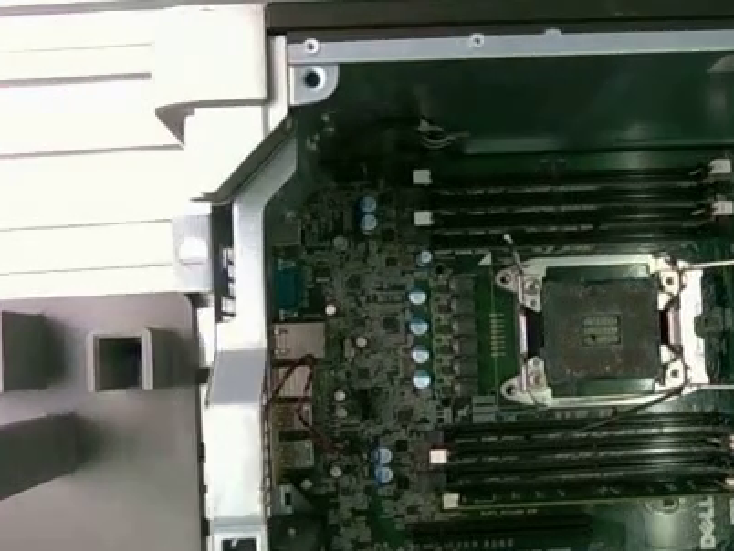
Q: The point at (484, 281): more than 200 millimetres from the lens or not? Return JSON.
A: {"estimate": true}
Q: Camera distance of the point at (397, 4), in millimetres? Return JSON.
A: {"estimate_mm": 220}
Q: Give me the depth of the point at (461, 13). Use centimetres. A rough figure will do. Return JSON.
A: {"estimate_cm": 22}
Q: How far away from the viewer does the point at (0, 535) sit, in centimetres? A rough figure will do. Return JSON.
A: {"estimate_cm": 37}
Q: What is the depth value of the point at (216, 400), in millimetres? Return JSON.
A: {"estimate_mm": 210}
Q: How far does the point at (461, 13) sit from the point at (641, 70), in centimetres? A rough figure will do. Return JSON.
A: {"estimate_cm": 7}
